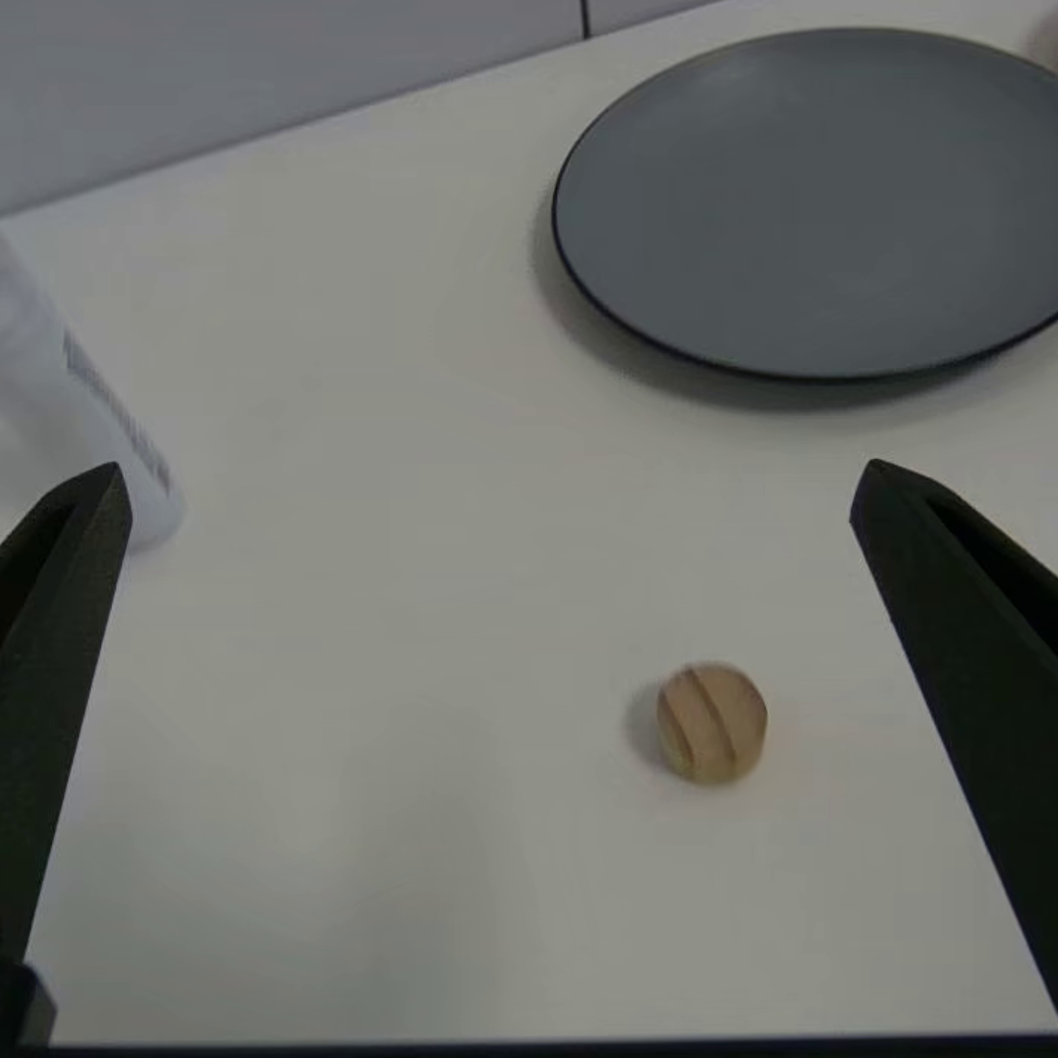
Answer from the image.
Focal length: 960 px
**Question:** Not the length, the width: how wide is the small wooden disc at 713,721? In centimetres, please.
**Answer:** 3 centimetres

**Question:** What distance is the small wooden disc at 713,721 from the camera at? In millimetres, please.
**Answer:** 282 millimetres

